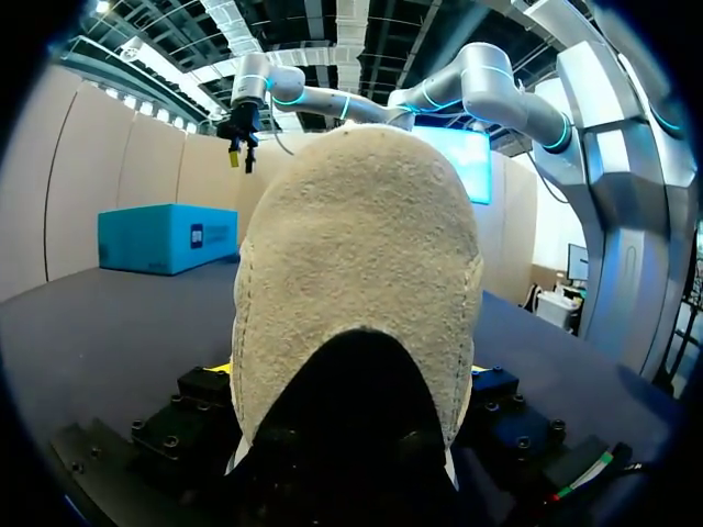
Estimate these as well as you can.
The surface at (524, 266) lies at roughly 2.341 metres from the camera.
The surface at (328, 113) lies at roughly 0.626 metres from the camera.
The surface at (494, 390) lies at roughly 0.074 metres from the camera.
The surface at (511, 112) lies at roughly 0.297 metres from the camera.
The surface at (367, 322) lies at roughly 0.063 metres from the camera.
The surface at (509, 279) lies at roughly 2.303 metres from the camera.
